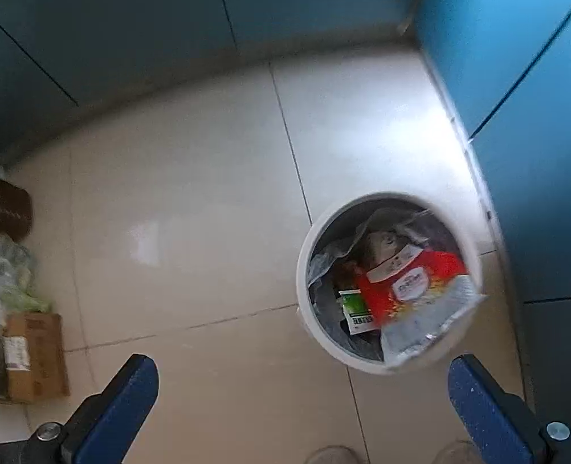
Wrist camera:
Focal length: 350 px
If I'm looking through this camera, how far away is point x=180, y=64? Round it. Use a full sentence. From the lens, point x=180, y=64 is about 75 cm away.
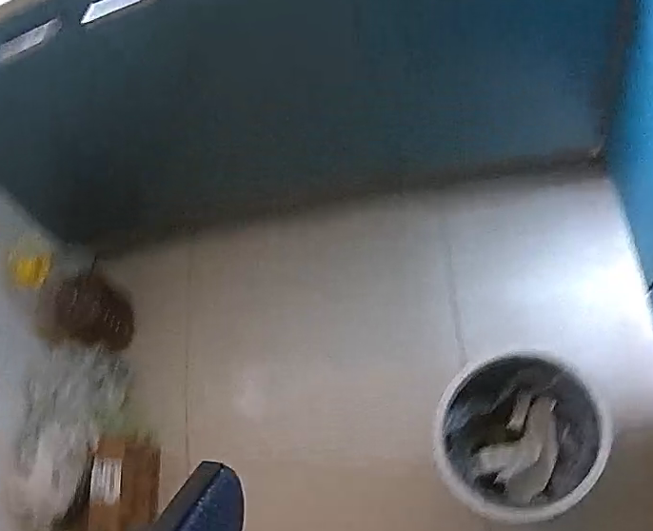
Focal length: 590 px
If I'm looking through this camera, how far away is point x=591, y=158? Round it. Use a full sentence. From the lens, point x=591, y=158 is about 118 cm away.
